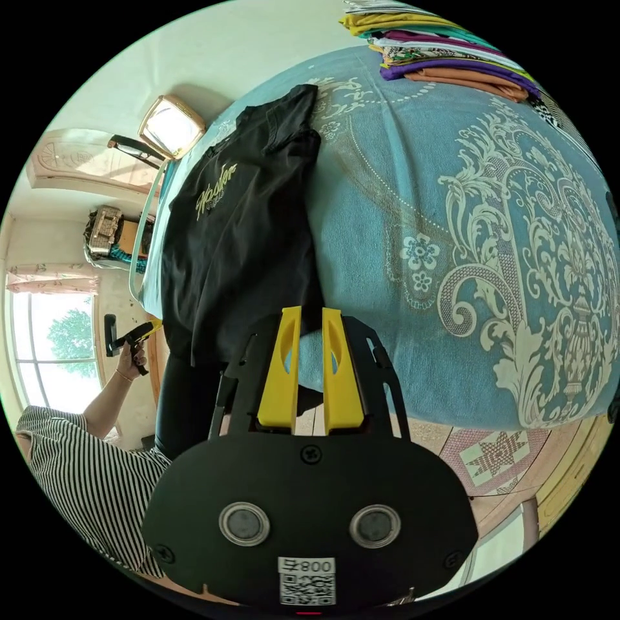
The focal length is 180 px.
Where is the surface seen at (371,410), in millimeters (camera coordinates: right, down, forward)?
(24, 37, 61)

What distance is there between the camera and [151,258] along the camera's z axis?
631 mm

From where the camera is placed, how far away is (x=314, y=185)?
19.2 cm

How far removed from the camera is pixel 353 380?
74 millimetres

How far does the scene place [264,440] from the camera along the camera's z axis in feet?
0.155

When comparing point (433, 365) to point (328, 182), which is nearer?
point (433, 365)

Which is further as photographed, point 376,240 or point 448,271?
point 376,240

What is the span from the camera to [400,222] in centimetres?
14.3

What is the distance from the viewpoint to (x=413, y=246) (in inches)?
5.39

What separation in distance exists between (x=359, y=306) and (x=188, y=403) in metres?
0.405

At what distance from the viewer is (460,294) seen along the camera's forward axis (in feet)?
0.385

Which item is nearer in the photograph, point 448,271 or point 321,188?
point 448,271

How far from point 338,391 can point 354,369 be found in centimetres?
1.4

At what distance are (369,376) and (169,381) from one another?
1.502ft

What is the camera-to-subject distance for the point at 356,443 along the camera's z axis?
0.153 ft

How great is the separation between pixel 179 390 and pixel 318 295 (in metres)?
0.385

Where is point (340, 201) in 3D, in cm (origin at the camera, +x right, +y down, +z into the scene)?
(3.5, -12.4, 17.4)

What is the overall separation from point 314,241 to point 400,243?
3.59 inches

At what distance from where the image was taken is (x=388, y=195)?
14.8 centimetres

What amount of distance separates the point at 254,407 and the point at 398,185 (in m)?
0.215

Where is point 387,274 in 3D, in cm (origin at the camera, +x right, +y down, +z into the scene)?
(7.0, -3.5, 14.8)
